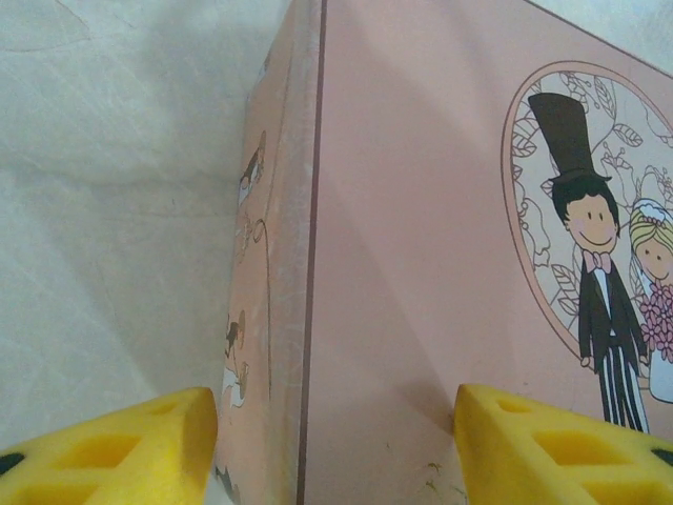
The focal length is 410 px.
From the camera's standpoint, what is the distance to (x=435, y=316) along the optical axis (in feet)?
0.320

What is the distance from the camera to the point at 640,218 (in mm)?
143

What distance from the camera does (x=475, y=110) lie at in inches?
4.72

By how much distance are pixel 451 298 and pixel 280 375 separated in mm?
45

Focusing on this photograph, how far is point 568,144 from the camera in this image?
0.135 m

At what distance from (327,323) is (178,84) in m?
0.139

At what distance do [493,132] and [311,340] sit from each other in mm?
84

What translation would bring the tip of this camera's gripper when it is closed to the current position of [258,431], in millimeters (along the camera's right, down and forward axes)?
(-17, 6, 2)

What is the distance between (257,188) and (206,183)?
4.5 centimetres

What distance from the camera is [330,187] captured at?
93 millimetres

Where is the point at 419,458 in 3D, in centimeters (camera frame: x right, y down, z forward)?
(1.9, 4.4, 8.8)

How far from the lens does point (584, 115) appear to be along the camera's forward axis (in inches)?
5.59

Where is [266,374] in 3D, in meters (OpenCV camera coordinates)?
(-0.015, 0.027, 0.094)

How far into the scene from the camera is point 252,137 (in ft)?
0.512

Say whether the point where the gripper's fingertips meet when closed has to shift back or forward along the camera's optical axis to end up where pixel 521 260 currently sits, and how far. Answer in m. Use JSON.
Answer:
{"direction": "forward", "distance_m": 0.022}

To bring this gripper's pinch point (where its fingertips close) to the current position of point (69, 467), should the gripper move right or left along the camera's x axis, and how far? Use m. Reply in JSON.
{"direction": "left", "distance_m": 0.042}

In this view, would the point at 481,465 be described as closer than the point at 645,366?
Yes

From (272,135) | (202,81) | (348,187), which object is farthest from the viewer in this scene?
(202,81)

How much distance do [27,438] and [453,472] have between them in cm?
12.7

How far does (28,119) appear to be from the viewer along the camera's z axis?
147 millimetres

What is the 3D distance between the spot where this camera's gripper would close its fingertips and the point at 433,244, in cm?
4.6

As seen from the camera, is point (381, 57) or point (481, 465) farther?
point (381, 57)

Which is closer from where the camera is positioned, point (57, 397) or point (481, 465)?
point (481, 465)

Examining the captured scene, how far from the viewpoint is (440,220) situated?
105 millimetres

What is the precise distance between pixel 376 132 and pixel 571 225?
0.235 feet

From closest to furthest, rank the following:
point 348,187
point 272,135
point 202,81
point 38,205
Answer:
point 348,187 → point 272,135 → point 38,205 → point 202,81

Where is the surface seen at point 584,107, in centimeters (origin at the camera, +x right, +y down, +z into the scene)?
(8.9, -5.1, 14.3)
